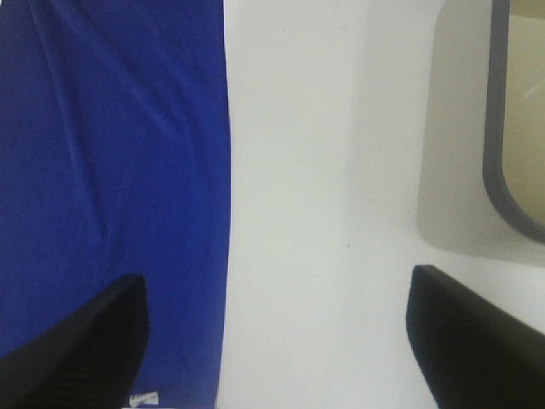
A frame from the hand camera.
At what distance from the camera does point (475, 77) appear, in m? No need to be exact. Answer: 0.48 metres
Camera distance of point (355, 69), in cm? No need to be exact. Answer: 55 centimetres
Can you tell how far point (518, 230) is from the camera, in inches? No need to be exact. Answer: 11 inches
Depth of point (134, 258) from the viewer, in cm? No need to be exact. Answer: 48 centimetres
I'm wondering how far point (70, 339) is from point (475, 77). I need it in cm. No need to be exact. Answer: 50 centimetres
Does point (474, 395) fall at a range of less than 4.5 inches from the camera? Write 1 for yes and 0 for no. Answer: 1
